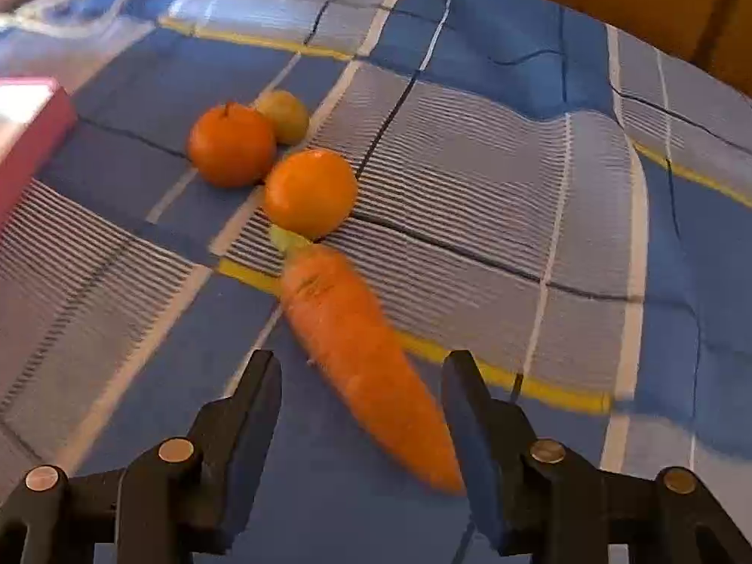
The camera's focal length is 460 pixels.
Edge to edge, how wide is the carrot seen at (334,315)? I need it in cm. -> ~2.5 cm
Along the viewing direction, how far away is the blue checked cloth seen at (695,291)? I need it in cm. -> ~17.8 cm
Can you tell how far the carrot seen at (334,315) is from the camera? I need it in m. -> ~0.146 m
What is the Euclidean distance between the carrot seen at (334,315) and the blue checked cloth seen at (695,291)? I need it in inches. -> ~6.7 in
